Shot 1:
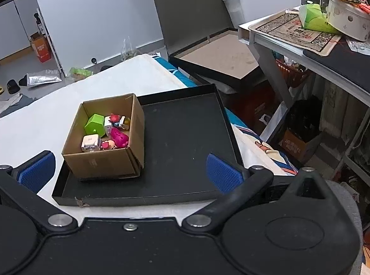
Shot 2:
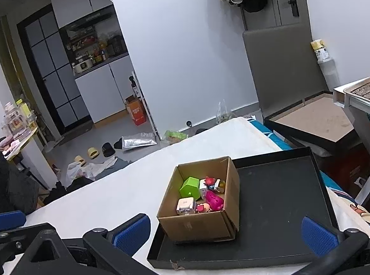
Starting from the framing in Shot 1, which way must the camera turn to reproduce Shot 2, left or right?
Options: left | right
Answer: left
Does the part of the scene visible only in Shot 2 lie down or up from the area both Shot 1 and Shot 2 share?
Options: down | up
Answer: up
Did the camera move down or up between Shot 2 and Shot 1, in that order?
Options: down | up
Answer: down
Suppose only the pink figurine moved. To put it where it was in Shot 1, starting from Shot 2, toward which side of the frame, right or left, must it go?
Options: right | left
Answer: left
